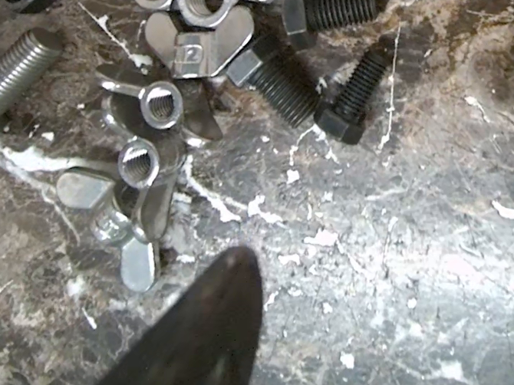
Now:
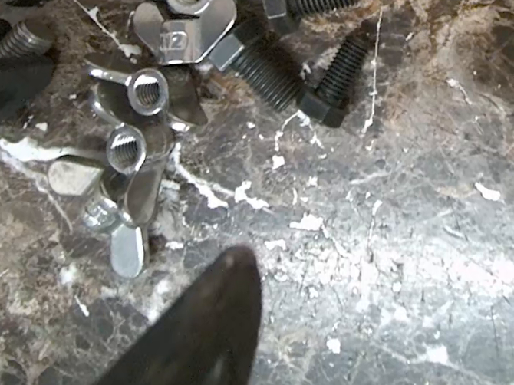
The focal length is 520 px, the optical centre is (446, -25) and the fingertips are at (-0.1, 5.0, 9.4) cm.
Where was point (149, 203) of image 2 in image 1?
[160, 216]
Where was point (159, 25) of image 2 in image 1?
[172, 37]
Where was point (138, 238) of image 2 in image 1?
[149, 252]
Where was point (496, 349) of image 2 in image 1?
[511, 365]
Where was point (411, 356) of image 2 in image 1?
[425, 372]
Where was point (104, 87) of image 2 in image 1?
[116, 100]
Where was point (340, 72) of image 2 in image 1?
[357, 88]
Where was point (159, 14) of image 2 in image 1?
[172, 25]
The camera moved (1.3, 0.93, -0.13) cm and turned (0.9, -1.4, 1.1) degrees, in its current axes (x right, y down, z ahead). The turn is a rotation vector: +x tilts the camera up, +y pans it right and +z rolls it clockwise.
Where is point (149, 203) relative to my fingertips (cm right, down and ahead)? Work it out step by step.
In image 1: (160, 216)
Lens distortion: small
With the camera's turn undone = (160, 216) rotated by (-0.9, 1.4, -1.1) degrees = (179, 228)
Parallax in x = 179 - 149 = 30 px
Pixels from centre = 179 - 446 = -267 px
Depth = (focal length * move right - pixels from centre * move ahead) / parallax = (520 * 1.3 - (-267) * (-0.13)) / 30 = (676 - 34.71) / 30 = 641.29 / 30 = 21.4 cm
Right of the camera: about -12.3 cm
Down from the camera: about 8.8 cm
From the fingertips = (right, down, depth) - fingertips = (-12.3, 8.8, 21.4) - (-0.1, 5.0, 9.4) = (-12.2, 3.8, 12.0) cm
Between the fingers? no
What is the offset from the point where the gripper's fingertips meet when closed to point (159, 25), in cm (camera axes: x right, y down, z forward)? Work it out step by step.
In image 1: (172, 37)
Lens distortion: small
With the camera's turn undone = (172, 37) rotated by (-0.9, 1.4, -1.1) degrees = (189, 50)
Parallax in x = 189 - 159 = 30 px
Pixels from centre = 189 - 446 = -257 px
Depth = (focal length * move right - pixels from centre * move ahead) / parallax = (520 * 1.3 - (-257) * (-0.13)) / 30 = (676 - 33.41) / 30 = 642.59 / 30 = 21.4 cm
Right of the camera: about -11.9 cm
Down from the camera: about 1.9 cm
From the fingertips = (right, down, depth) - fingertips = (-11.9, 1.9, 21.4) - (-0.1, 5.0, 9.4) = (-11.8, -3.1, 12.0) cm
Between the fingers? no
